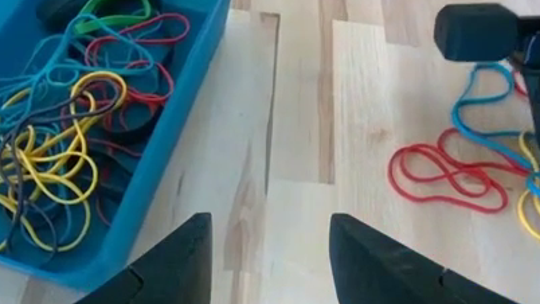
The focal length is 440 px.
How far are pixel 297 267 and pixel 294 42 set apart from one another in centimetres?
18.1

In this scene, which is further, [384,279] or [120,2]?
[120,2]

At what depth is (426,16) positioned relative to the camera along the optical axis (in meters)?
0.384

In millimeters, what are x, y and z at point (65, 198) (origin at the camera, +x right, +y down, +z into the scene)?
(-118, 27, 241)

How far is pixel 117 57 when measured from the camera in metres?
0.310

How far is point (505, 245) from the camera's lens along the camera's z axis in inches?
11.10

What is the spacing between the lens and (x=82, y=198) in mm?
236

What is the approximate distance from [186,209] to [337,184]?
0.100 meters

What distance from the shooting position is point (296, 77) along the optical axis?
33.4cm

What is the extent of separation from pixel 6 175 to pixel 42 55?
101 millimetres

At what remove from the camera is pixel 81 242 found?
0.244 m

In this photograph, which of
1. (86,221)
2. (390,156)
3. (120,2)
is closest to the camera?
(86,221)

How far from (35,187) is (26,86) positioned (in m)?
0.076

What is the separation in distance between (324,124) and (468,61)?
0.321 ft

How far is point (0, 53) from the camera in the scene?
0.310 metres

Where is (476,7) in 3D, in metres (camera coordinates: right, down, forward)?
(0.124, -0.087, 0.273)

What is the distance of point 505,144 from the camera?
0.323m

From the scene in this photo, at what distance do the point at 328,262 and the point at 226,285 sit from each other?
0.204ft

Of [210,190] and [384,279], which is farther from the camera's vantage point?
[210,190]

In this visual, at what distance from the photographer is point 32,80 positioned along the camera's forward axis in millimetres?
279

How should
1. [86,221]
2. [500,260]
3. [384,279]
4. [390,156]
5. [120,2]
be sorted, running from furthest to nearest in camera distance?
[120,2] → [390,156] → [500,260] → [86,221] → [384,279]

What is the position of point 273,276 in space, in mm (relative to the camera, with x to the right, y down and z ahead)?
(2, 73, 254)

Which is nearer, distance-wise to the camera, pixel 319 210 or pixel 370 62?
pixel 319 210
